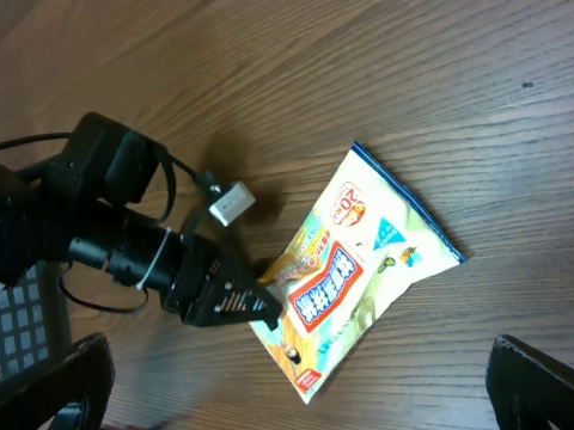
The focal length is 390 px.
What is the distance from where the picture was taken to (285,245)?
42.3 centimetres

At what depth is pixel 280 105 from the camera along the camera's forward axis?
0.41 m

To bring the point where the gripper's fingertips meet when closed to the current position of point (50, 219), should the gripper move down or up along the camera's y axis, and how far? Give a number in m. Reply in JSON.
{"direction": "up", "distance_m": 0.031}

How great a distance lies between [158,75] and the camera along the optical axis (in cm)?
51.5

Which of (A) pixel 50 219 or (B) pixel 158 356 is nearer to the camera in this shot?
(A) pixel 50 219

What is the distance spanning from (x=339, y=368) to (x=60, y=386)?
359 mm

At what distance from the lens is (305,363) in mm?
379

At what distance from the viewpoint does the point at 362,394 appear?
0.38m

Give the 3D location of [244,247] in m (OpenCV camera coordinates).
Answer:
(-0.049, 0.038, 0.456)

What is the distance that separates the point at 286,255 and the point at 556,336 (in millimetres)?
246

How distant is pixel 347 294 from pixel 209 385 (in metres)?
0.27

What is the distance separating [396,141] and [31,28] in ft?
2.34

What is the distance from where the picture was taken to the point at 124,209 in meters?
0.35

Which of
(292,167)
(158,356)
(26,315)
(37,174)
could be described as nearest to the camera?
(37,174)

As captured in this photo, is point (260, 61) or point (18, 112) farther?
point (18, 112)

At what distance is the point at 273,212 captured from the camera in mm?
427

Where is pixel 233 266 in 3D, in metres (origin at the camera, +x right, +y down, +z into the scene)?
(-0.046, 0.045, 0.341)

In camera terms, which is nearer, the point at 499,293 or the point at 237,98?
the point at 499,293

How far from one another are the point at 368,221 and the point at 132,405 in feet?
1.69

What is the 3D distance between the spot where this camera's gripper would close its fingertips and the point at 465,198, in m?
0.27

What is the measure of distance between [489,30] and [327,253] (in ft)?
0.75

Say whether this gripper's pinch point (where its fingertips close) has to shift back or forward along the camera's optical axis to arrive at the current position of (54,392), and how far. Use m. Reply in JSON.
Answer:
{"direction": "back", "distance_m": 0.020}

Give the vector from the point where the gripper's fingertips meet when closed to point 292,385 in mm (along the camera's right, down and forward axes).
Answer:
(4, 156, 339)

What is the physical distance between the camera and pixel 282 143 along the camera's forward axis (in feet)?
1.35

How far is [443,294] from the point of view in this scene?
0.33m

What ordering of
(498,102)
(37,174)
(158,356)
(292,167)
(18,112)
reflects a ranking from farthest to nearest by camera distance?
(18,112)
(158,356)
(292,167)
(37,174)
(498,102)

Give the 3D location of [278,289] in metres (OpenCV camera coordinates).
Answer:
(-0.009, 0.077, 0.401)
